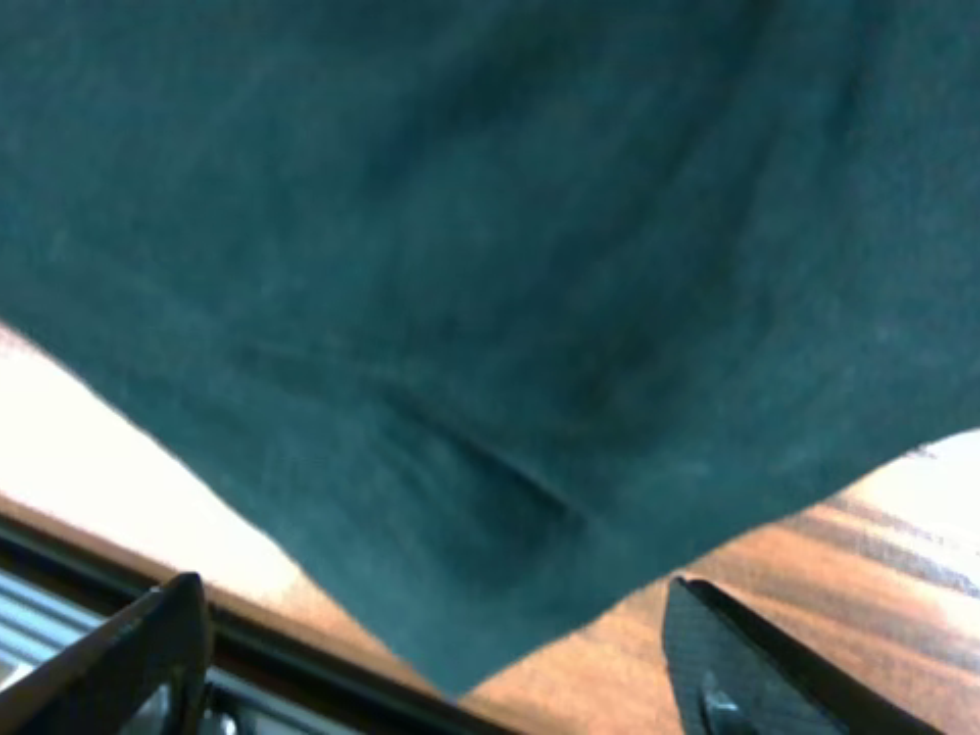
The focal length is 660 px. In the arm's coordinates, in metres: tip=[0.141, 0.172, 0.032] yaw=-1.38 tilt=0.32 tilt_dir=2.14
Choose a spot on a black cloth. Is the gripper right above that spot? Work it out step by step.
Black cloth: pixel (527, 274)
Going straight down, the gripper lands at: (520, 425)
Gap right in the image: about -0.001 m
Gap up in the image: about 0.031 m
Image right, in the arm's axes = (cos(yaw), sin(yaw)) = (cos(-1.38), sin(-1.38)) = (0.190, -0.982)
Image up, in the arm's axes = (-sin(yaw), cos(yaw)) = (0.982, 0.190)
Move = gap right * image right + gap up * image up = -0.001 * (0.190, -0.982) + 0.031 * (0.982, 0.190) = (0.030, 0.007) m
Goal = tip + move = (0.141, 0.172) + (0.030, 0.007) = (0.171, 0.179) m
Length of the move = sqrt(0.030^2 + 0.007^2) = 0.031 m
Lined up (within 0.02 m)? 0.031 >= 0.02, so no
